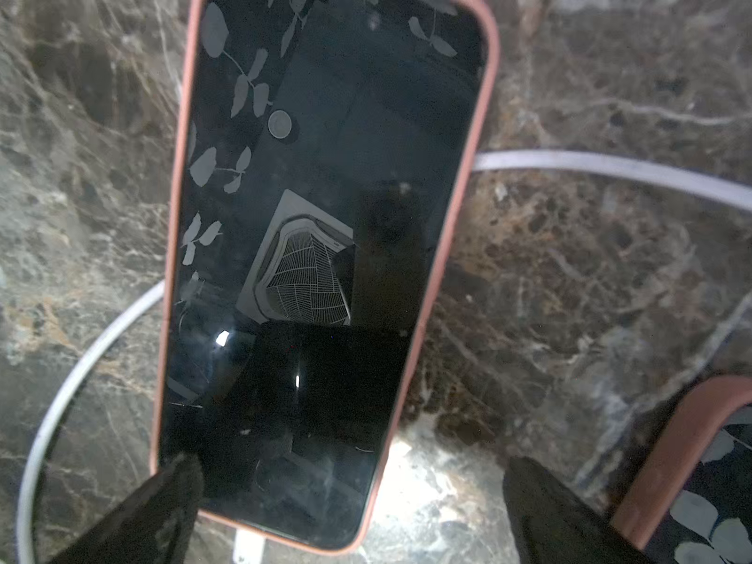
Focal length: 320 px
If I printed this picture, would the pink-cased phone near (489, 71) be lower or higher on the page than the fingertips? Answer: higher
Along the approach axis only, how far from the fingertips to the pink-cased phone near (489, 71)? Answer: 35 mm
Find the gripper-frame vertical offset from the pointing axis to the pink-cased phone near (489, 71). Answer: up: 98 mm
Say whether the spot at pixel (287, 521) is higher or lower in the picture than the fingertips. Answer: lower
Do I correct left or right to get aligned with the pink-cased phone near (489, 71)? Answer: right
